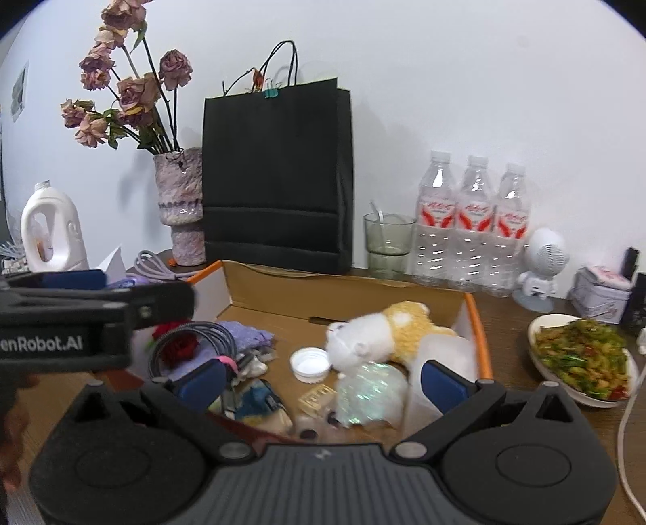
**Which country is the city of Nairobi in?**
Kenya

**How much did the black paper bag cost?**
Can't tell from the photo.

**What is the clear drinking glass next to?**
It is next to the plastic water bottles.

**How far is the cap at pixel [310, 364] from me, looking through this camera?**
298 millimetres

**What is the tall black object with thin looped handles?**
It is a black paper shopping bag.

